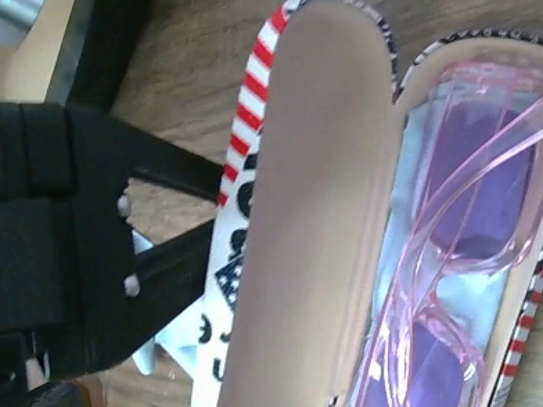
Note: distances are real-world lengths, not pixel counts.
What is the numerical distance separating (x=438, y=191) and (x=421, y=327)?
4.5cm

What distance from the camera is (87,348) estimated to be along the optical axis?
5.34 inches

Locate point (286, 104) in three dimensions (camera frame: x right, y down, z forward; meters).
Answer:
(0.004, -0.026, 0.144)

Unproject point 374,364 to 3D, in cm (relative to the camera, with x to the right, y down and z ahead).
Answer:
(3.7, 5.7, 18.7)

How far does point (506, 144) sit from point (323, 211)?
0.059 m

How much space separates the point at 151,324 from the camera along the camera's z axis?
0.151 metres

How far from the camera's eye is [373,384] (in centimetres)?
18.8

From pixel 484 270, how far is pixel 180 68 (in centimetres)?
20.0

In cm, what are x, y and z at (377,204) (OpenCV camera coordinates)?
(3.7, 0.0, 18.7)

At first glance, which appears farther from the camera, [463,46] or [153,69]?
[153,69]

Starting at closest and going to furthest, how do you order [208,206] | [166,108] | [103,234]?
1. [103,234]
2. [208,206]
3. [166,108]

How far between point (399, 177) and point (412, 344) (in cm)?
5.7

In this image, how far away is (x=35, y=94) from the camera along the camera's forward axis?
367 millimetres

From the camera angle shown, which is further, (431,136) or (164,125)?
(164,125)

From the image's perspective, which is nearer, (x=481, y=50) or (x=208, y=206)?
(x=481, y=50)

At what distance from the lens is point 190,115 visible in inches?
11.50

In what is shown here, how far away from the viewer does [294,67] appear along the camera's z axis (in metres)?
0.142

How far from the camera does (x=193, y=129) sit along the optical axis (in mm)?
291

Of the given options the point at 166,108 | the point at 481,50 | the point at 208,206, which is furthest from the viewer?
the point at 166,108

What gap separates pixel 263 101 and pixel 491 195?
0.074 metres

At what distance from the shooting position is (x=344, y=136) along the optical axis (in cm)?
17.0

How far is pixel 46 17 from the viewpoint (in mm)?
346

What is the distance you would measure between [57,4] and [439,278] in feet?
0.950
